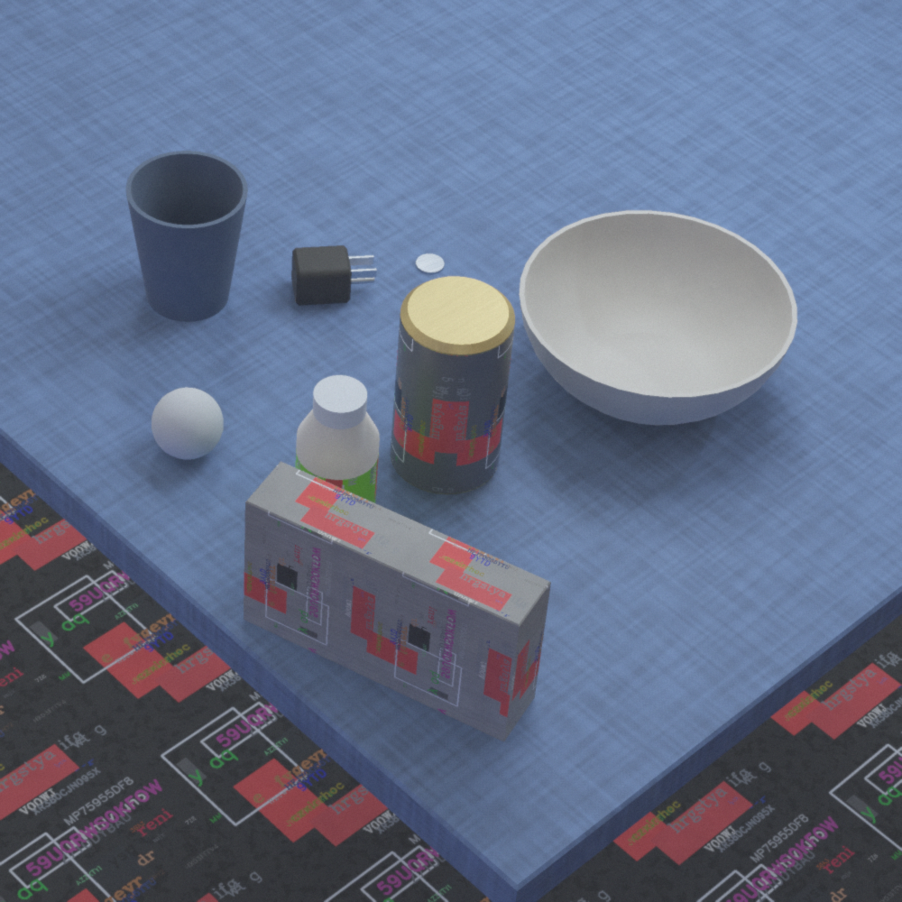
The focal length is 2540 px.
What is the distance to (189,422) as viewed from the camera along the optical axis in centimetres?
149.5

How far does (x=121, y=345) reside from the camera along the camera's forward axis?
5.219 ft

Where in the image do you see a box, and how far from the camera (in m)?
(393, 600), 1.359 m

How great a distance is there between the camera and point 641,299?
1.636m

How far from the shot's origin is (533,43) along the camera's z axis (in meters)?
1.845

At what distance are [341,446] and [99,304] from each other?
27.1 centimetres

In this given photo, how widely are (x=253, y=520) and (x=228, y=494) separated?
133 mm

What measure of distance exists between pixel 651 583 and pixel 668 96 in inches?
18.49

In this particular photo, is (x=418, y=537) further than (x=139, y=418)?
No

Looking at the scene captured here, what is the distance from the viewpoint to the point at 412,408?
147.5cm

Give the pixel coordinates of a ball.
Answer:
(187, 423)

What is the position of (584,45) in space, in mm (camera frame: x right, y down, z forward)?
(97, -295, 1848)

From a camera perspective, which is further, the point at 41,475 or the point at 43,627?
the point at 43,627

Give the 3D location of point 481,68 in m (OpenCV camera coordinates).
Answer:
(0.022, -0.274, 1.820)

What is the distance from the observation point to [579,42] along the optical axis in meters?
1.850

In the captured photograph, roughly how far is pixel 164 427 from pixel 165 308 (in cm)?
13.1

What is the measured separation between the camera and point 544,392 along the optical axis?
1.587 m

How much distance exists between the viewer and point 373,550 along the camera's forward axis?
1350 millimetres

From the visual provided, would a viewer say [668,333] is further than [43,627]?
No
